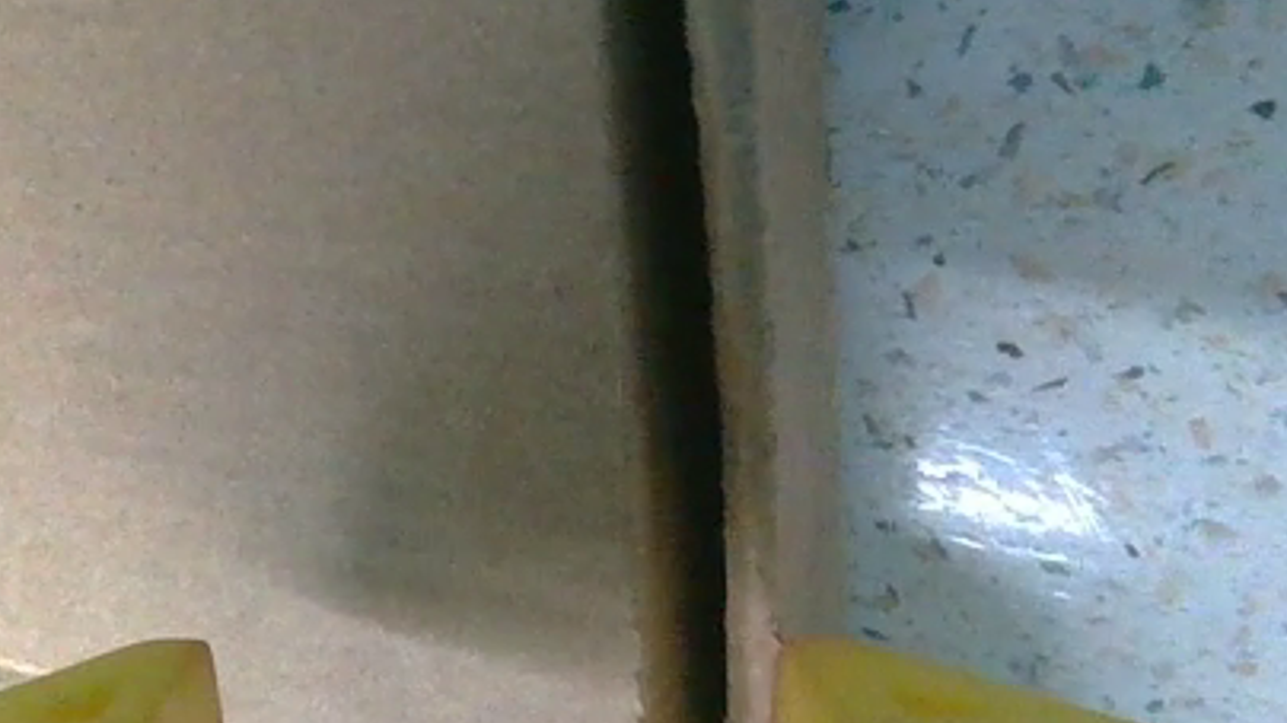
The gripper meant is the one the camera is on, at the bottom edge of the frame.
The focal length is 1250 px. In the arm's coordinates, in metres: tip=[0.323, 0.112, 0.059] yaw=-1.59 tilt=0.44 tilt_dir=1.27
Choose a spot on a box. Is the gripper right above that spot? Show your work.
Box: pixel (78, 148)
Where the gripper would land: (609, 524)
Error right in the picture ≈ -0.064 m
Error up in the picture ≈ 0.028 m
Picture right, in the arm's axes = (cos(yaw), sin(yaw)) = (cos(-1.59), sin(-1.59)) = (-0.019, -1.000)
Picture up, in the arm's axes = (-sin(yaw), cos(yaw)) = (1.000, -0.019)
Move = error right × picture right + error up × picture up = -0.064 × (-0.019, -1.000) + 0.028 × (1.000, -0.019) = (0.029, 0.063) m
Goal = tip + move = (0.323, 0.112) + (0.029, 0.063) = (0.352, 0.175) m
Distance to move = √(0.029² + 0.063²) = 0.069 m
Lined up (within 0.02 m)? 0.069 ≥ 0.02, so no
